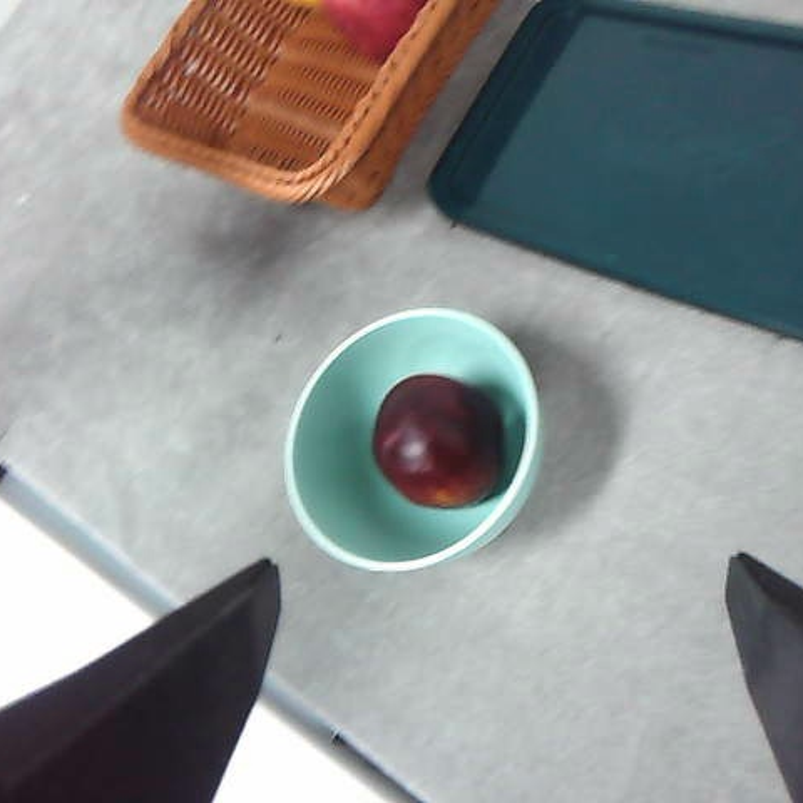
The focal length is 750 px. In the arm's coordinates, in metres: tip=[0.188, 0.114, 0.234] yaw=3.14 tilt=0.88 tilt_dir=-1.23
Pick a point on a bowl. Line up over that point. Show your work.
Bowl: at (332, 435)
Spot straight below the gripper: (704, 688)
Gap right in the image ≈ -0.160 m
Gap up in the image ≈ 0.116 m
Image right, in the arm's axes = (cos(yaw), sin(yaw)) = (cos(3.14), sin(3.14)) = (-1.000, 0.002)
Image up, in the arm's axes = (-sin(yaw), cos(yaw)) = (-0.002, -1.000)
Move = gap right × image right + gap up × image up = -0.160 × (-1.000, 0.002) + 0.116 × (-0.002, -1.000) = (0.160, -0.116) m
Target = tip + move = (0.188, 0.114) + (0.160, -0.116) = (0.348, -0.002) m
Length of the move = √(0.160² + (-0.116)²) = 0.198 m
Lined up before moving (within 0.02 m)? 0.198 ≥ 0.02, so no
